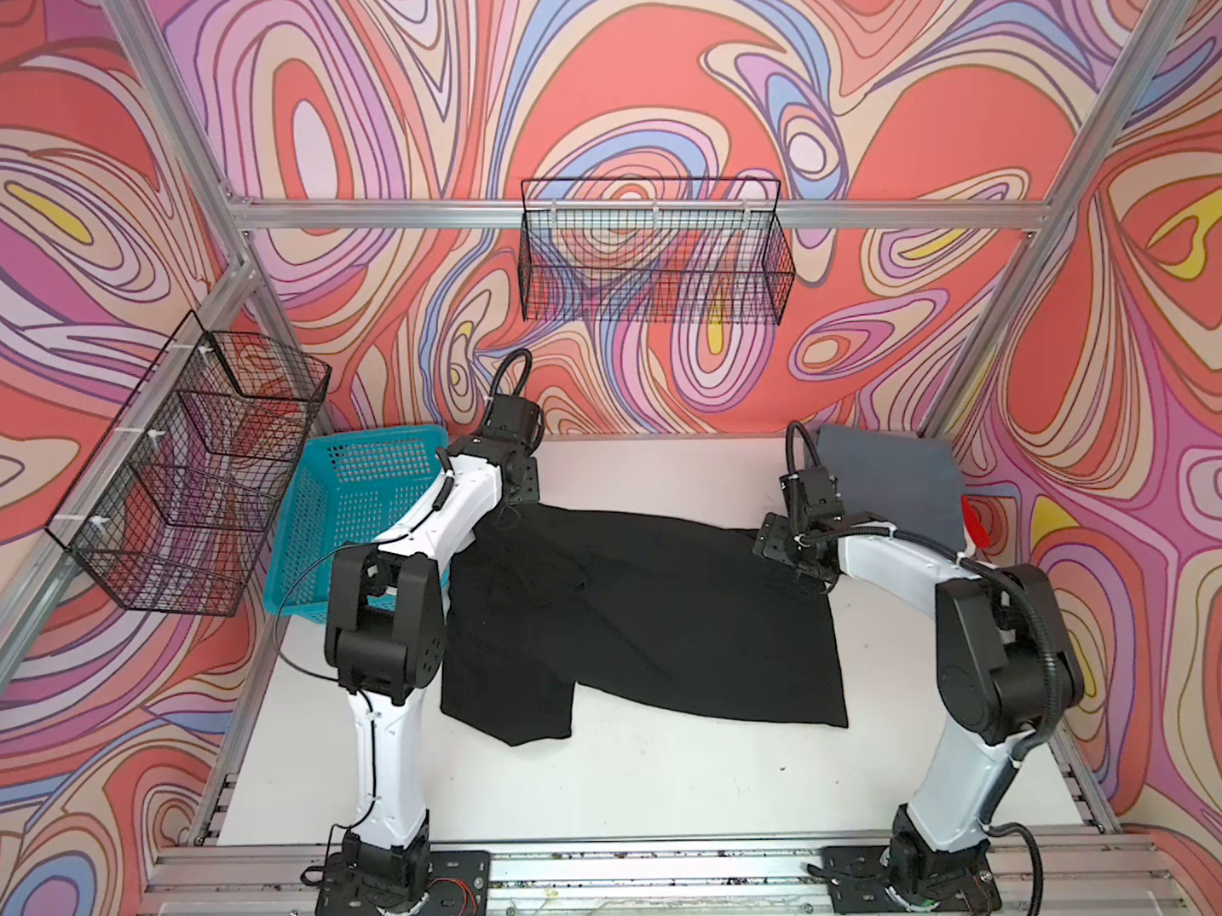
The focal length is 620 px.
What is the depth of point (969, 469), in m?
1.165
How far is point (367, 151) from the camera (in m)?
0.886
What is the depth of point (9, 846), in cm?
58.2
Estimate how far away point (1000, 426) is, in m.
1.069
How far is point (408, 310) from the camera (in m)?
1.074
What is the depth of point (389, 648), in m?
0.553
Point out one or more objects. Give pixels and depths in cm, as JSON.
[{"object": "red folded t shirt", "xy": [981, 537], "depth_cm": 105.8}, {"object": "aluminium frame crossbar", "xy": [245, 216], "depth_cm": 91.1}]
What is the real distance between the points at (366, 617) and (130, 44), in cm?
76.5
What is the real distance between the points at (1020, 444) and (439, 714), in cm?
100.6
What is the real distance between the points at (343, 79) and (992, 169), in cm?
91.7
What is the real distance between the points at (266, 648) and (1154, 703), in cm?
123.9
